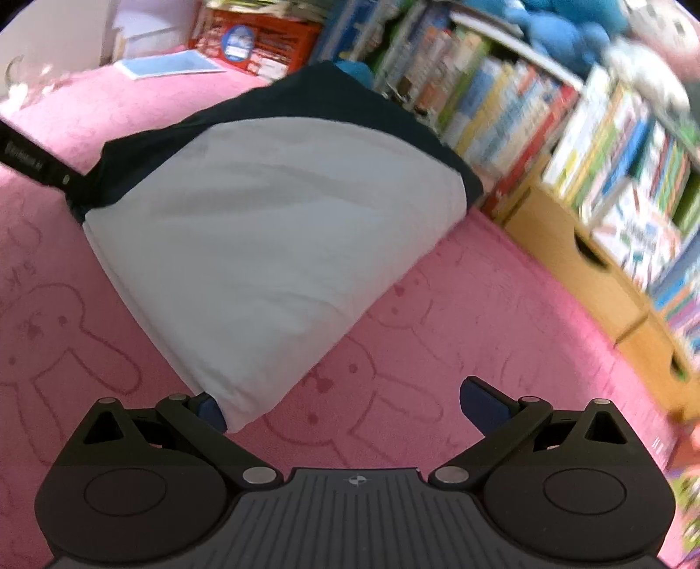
What's the spatial distance between pixel [295, 246] and pixel [206, 362]? Give it in cm. Answer: 7.0
What's the spatial distance between pixel [418, 548] and pixel [302, 24]? Give it in cm. Answer: 52.2
What's the spatial distance between pixel [260, 443] and pixel [516, 154]? Give it in cm. Answer: 40.4
Does pixel [587, 202] lie farther from the camera than pixel [260, 443]? Return a boolean. Answer: true
Could you estimate how far pixel [418, 548] is from the camera? Give it in cm. Answer: 3.7
